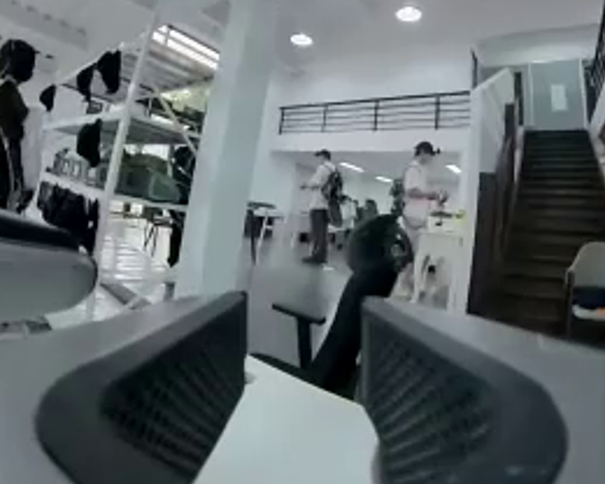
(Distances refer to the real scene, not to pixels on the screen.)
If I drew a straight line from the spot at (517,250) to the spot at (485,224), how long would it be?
3.7 feet
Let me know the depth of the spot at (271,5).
5.6 feet
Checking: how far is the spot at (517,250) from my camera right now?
11.3 feet
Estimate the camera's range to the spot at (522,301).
9.9 feet
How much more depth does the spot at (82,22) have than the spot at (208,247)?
4.8 feet
